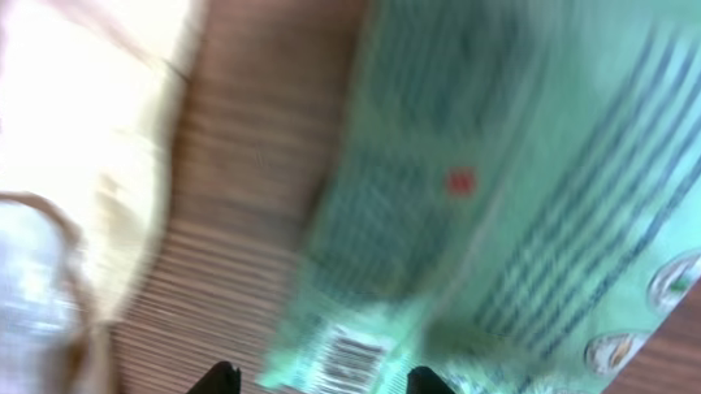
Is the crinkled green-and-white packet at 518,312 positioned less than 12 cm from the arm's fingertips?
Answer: yes
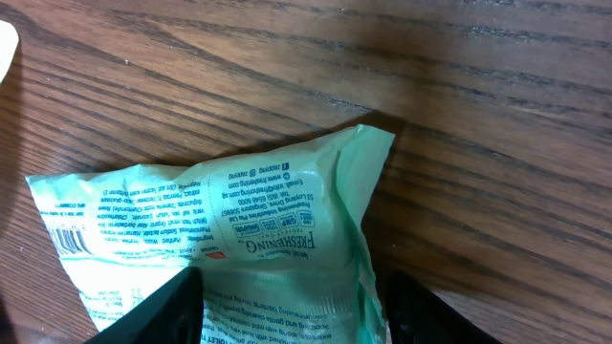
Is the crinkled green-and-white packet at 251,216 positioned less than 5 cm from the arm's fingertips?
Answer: yes
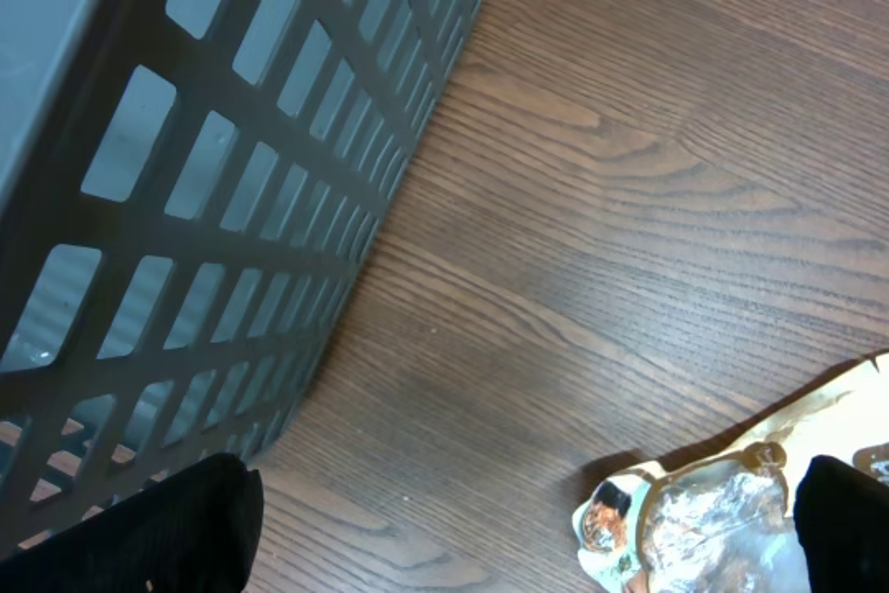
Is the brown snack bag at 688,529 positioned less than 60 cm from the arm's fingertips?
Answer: yes
